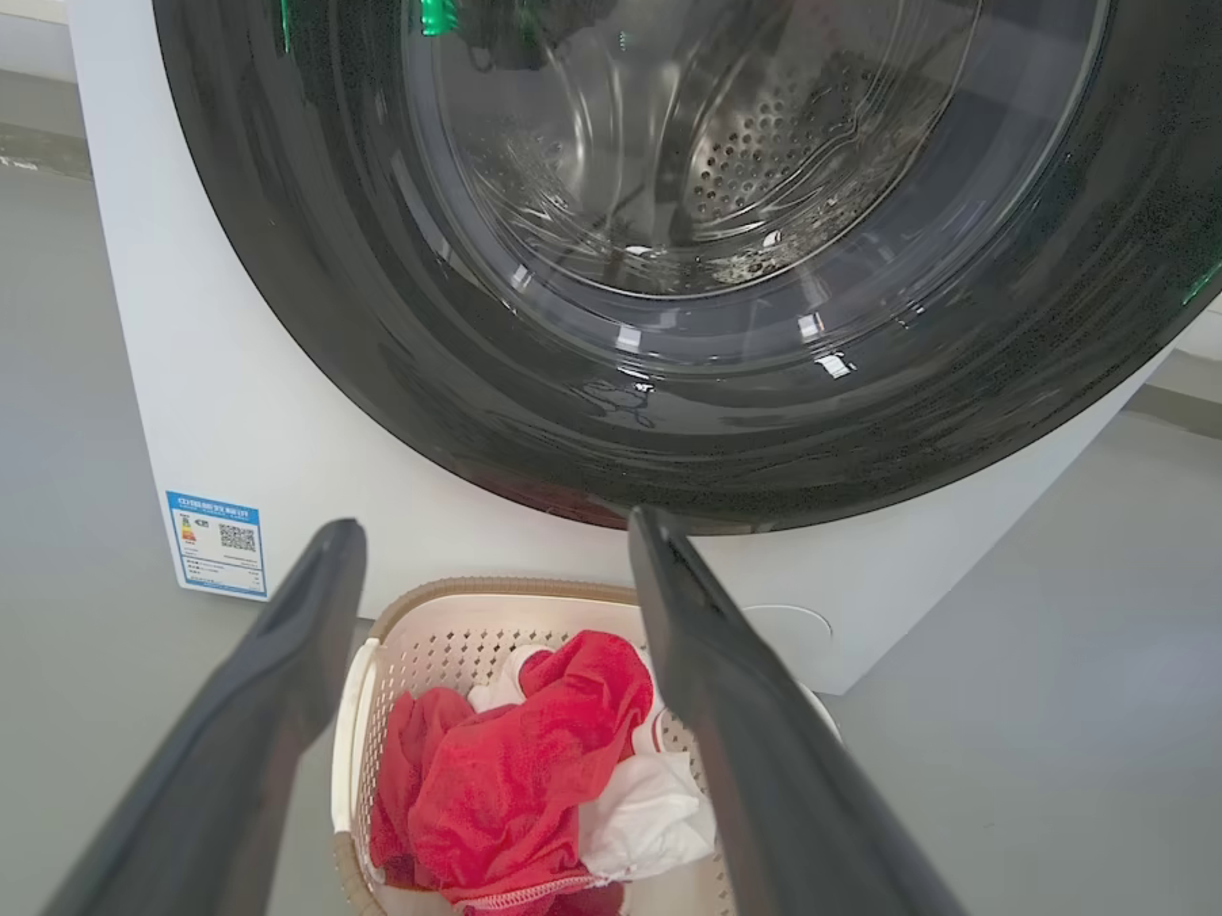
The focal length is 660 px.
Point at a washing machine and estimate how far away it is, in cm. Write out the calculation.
Pixel: (730, 233)
Edges: (121, 316), (1192, 316)
Span in pixels = 1192 - 121 = 1071 px
Actual span ≈ 52.1 cm
Depth = focal length × actual span / span in pixels = 660 × 52.1 / 1071 = 32.1 cm
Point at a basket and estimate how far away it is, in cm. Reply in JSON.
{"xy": [454, 626], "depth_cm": 44.4}
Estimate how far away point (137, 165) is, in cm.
29.9
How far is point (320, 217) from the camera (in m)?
0.292
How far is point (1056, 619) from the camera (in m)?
0.695
